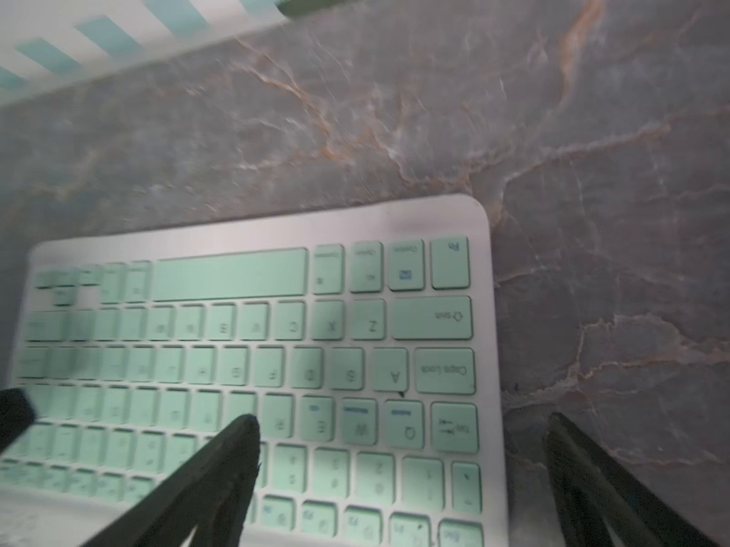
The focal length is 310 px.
- Say the move that gets the fingers lined up with the mint green keypad at 319,513.
- Left: 3.2 cm, down: 4.2 cm.
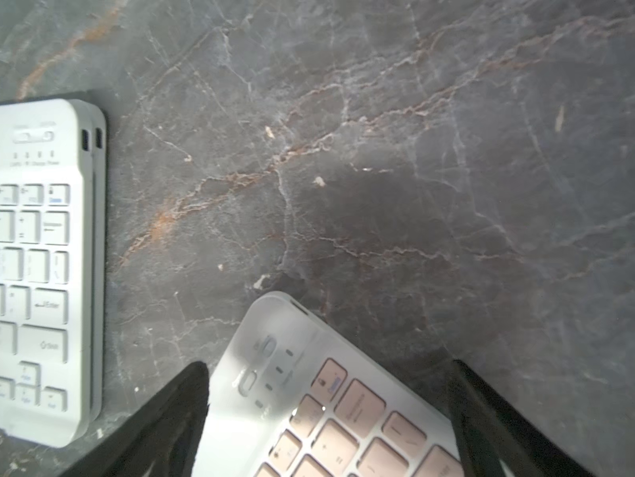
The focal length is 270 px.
- Say the move that gets the fingers lined up with the white-keyed keypad at 12,232.
- Left: 16.4 cm, up: 2.6 cm.
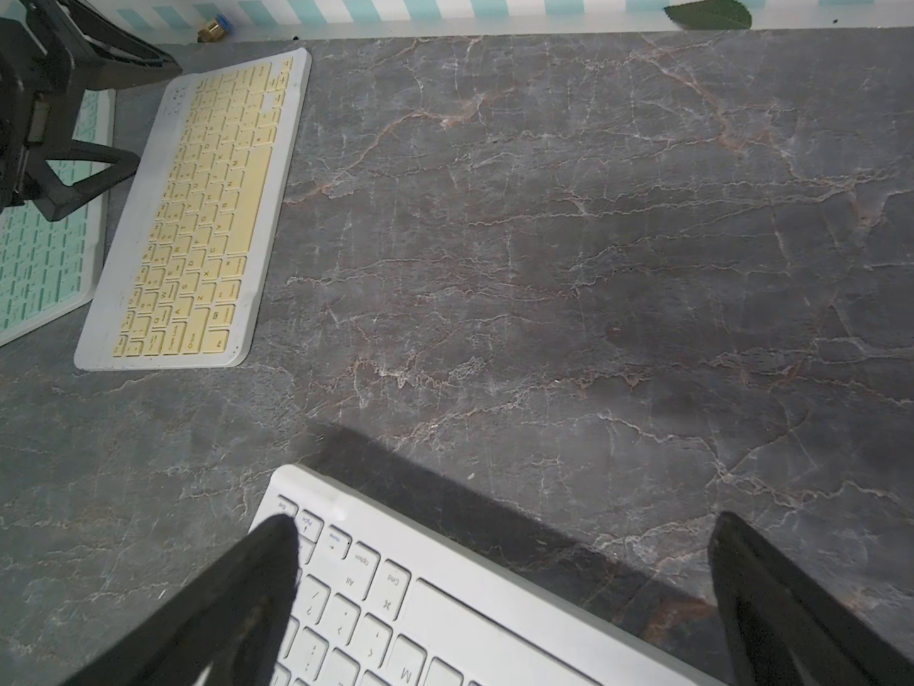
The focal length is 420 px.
- Say the move that gets the fingers lined up with the leaf at 708,14.
- Right: 13.8 cm, up: 12.7 cm.
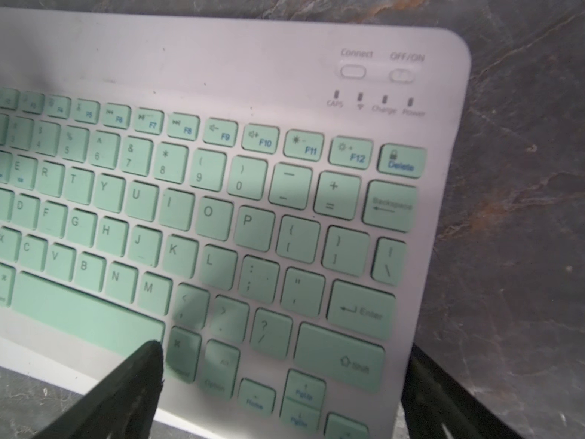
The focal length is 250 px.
- Say the move that gets the fingers lined up with the mint green keypad at 268,340.
- Left: 0.5 cm, up: 0.6 cm.
